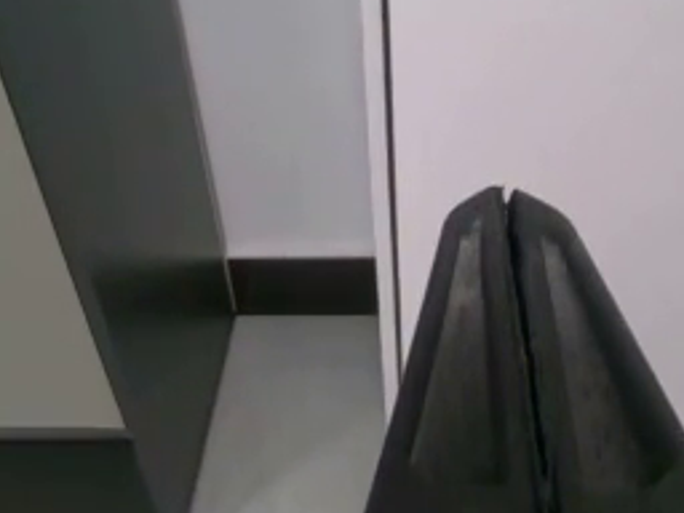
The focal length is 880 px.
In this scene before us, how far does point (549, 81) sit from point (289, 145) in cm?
41.4

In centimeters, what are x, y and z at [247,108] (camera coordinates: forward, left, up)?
(79.6, 8.2, 13.0)

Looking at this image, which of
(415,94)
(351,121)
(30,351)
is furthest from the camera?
(351,121)

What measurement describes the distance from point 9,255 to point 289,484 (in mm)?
351

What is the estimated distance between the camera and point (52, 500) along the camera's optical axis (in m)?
0.750

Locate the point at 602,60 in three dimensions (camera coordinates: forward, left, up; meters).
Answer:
(0.423, -0.127, 0.096)

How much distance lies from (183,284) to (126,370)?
144 mm

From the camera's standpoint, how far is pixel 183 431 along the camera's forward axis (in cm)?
75.2

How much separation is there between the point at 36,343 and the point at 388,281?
233 millimetres

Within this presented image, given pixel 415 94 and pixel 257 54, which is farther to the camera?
pixel 257 54

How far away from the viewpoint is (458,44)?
420 millimetres

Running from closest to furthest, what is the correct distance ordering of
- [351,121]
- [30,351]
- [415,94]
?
[415,94], [30,351], [351,121]

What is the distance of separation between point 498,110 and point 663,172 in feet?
0.330

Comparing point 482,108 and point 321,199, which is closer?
point 482,108

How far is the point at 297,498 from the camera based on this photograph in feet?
2.540

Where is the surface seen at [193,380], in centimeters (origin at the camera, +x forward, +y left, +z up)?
(78.7, 12.6, -10.8)

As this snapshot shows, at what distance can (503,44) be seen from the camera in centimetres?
42.0

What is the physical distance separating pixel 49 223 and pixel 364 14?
222 mm

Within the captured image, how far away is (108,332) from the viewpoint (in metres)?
0.579

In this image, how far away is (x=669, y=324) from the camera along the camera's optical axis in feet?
1.777

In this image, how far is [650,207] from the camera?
0.481m

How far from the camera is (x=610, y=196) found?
1.566 feet

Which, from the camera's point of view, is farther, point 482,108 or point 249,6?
point 249,6
